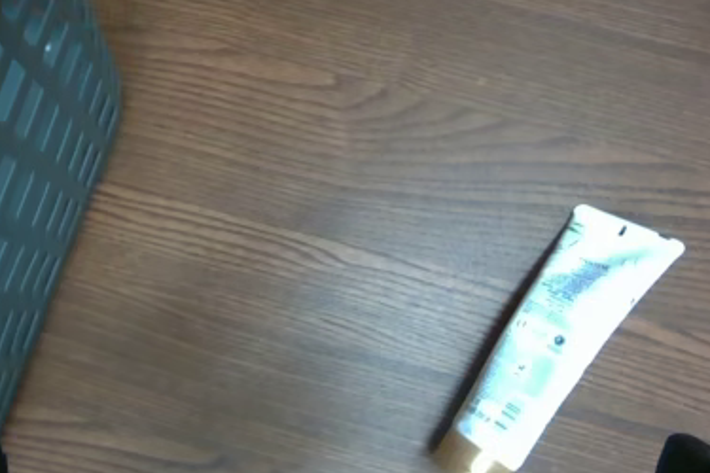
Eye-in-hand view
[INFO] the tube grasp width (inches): 2.2
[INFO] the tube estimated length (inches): 8.3
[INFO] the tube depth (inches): 16.2
